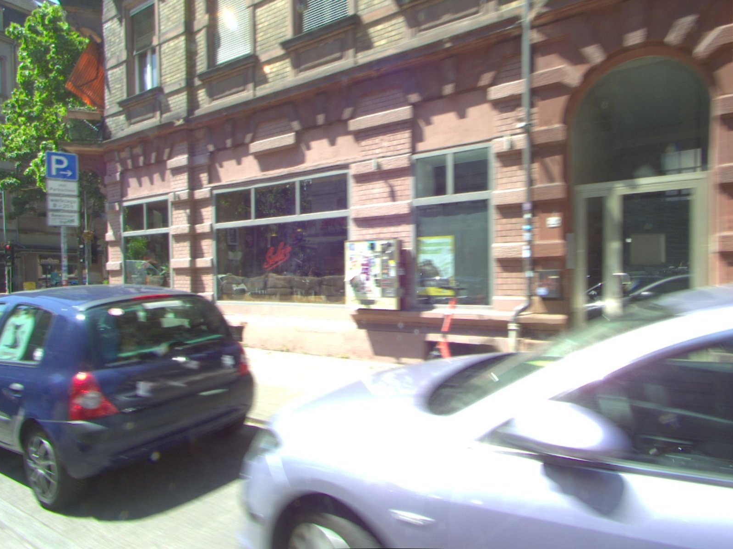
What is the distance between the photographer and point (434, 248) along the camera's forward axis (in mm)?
6644

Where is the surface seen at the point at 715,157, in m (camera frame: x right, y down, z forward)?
(3.70, -1.20, 4.63)

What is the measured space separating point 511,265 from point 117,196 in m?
10.00

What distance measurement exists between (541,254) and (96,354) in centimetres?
492

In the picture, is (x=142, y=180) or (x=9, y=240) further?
(x=9, y=240)

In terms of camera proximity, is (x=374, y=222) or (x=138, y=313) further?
(x=374, y=222)

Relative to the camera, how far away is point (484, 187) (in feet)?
20.3

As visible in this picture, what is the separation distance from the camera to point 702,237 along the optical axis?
184 inches

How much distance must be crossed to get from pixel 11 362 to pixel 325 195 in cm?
1040

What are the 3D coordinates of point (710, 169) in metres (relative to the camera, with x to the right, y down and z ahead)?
(3.66, -1.07, 4.63)

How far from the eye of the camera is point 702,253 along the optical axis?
4636mm

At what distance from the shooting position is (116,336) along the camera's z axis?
11.9 ft

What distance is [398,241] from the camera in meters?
7.02

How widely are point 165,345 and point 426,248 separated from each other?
4040 mm

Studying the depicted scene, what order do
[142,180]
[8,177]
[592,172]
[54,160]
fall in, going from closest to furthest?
[54,160] → [592,172] → [142,180] → [8,177]

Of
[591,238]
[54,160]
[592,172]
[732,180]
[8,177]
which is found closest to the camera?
[732,180]

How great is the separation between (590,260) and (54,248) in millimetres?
32882

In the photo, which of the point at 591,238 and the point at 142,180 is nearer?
the point at 591,238

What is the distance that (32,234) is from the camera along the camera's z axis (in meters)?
29.4

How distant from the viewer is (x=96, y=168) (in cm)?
1205

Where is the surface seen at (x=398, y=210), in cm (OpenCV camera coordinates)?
(51, -96, 699)

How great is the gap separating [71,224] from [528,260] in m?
7.49

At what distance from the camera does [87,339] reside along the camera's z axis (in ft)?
11.9
